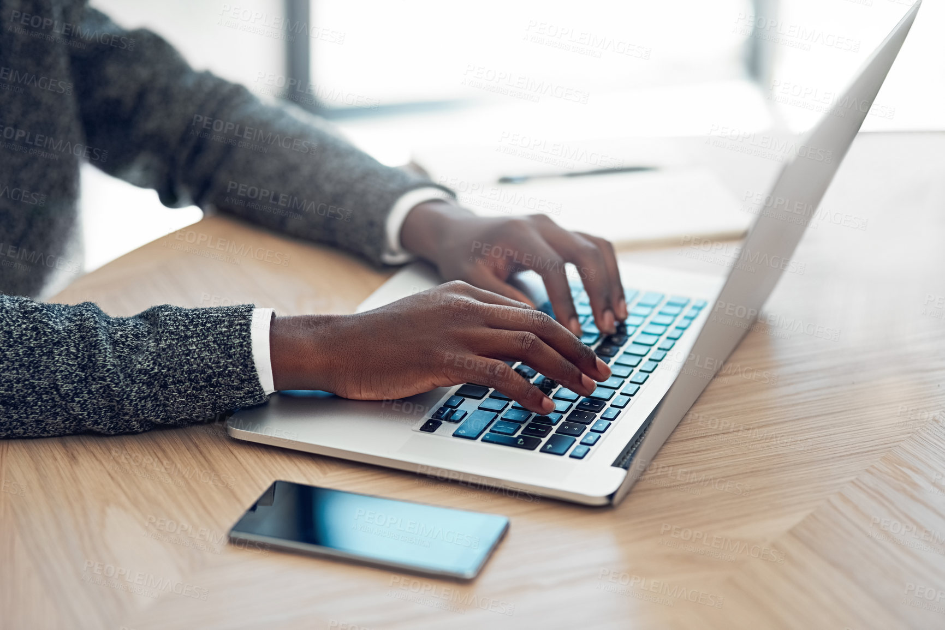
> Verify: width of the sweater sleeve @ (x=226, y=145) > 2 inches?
Yep
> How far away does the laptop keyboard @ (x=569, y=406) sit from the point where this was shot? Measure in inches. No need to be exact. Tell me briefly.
32 inches, roughly.
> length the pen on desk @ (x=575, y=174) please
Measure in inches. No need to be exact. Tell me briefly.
I'd say 6 inches.
